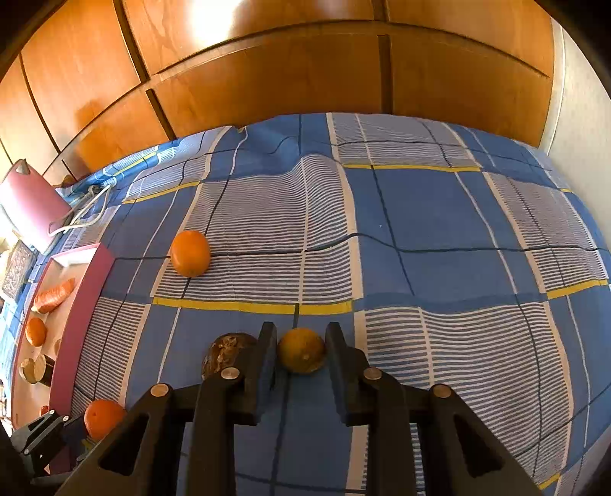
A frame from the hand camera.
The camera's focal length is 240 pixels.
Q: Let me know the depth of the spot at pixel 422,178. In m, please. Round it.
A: 0.20 m
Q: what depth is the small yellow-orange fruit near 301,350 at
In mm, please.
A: 113 mm
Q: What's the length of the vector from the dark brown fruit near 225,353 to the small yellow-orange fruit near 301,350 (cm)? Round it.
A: 4 cm
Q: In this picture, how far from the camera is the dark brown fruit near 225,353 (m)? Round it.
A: 0.12 m
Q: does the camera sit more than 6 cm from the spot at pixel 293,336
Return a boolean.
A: true
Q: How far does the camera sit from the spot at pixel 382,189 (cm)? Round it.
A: 20 cm
